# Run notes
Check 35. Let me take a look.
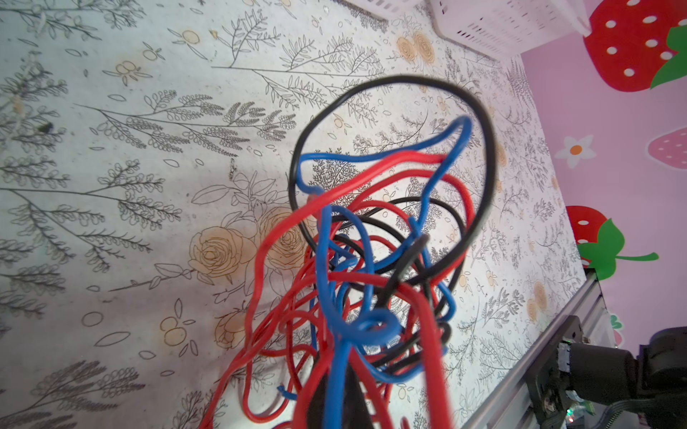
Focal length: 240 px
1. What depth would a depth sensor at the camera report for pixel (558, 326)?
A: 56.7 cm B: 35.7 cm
B: 35.7 cm
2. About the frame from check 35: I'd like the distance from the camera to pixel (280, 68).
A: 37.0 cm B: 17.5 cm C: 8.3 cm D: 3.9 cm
B: 17.5 cm
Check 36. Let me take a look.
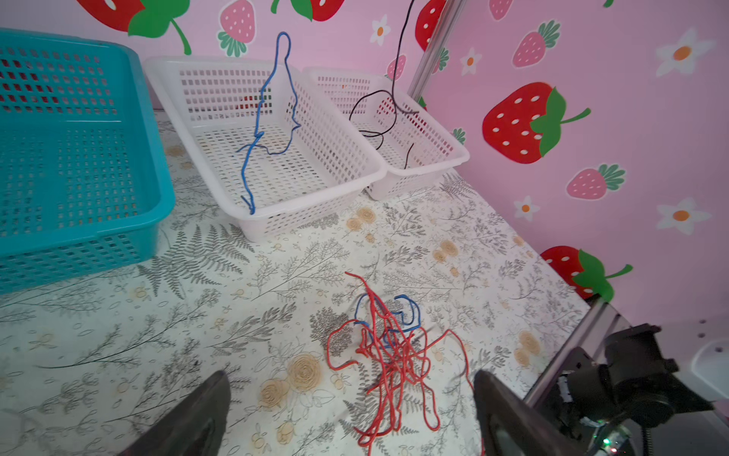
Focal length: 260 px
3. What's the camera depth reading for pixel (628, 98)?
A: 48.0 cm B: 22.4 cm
A: 48.0 cm
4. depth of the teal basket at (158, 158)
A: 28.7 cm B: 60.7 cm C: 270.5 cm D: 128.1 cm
A: 28.7 cm
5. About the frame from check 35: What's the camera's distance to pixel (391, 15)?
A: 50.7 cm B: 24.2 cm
B: 24.2 cm
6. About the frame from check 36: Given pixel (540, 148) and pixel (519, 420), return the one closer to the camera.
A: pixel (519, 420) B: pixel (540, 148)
A: pixel (519, 420)
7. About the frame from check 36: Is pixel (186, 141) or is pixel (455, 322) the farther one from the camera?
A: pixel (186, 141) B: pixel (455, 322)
B: pixel (455, 322)
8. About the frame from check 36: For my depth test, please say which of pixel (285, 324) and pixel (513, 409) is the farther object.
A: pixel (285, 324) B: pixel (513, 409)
A: pixel (285, 324)
